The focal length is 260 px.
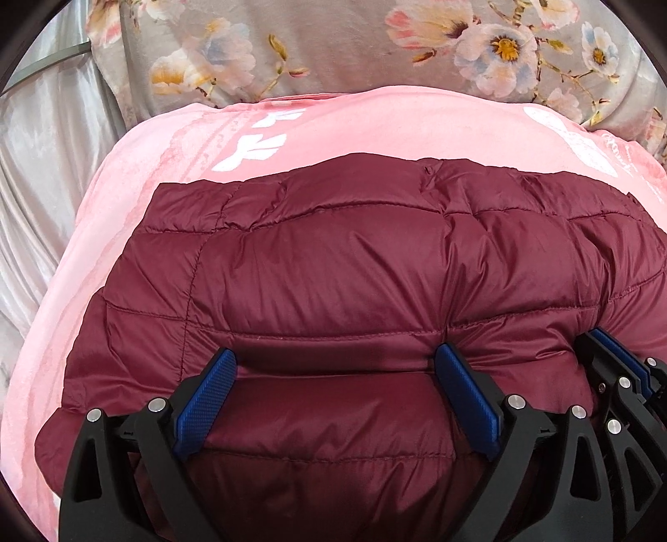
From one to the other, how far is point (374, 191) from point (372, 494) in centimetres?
13.9

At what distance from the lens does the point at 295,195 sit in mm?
151

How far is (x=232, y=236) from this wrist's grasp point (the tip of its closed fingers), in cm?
8.3

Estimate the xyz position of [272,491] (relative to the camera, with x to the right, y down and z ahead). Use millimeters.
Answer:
(-22, 73, 65)

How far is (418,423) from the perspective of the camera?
0.266 ft

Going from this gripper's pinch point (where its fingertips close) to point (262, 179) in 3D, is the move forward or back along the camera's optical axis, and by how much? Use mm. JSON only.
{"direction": "forward", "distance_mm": 48}

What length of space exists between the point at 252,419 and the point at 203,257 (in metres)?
0.09

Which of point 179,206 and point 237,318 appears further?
point 179,206

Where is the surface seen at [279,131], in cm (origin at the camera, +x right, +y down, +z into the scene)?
(-9.1, -24.7, 37.0)

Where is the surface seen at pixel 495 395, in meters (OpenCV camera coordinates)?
(0.053, 0.038, 0.067)

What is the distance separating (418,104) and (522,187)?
321mm

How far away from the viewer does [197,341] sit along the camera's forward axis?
109 mm

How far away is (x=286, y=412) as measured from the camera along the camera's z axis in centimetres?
8.7

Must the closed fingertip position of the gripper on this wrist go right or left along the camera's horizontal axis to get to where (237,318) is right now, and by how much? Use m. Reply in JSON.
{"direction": "left", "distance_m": 0.044}

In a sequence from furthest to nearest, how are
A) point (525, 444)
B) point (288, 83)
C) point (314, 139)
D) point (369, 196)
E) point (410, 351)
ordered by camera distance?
point (288, 83) → point (314, 139) → point (369, 196) → point (410, 351) → point (525, 444)

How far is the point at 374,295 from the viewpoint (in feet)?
0.35

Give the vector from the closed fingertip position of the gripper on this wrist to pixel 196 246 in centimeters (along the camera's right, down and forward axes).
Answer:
(-8.0, -5.4, 0.2)

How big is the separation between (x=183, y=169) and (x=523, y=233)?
0.43 meters

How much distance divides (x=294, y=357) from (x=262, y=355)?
1.5cm

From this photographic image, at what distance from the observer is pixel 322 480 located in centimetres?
6.8

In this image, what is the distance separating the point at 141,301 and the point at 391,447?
0.471 feet

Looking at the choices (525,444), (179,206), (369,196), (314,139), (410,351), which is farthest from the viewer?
(314,139)

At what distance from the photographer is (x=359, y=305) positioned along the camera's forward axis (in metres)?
0.11

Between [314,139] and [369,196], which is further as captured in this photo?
[314,139]

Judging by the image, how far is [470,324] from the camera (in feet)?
0.34

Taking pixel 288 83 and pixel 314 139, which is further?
pixel 288 83

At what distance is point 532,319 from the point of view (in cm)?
9.2
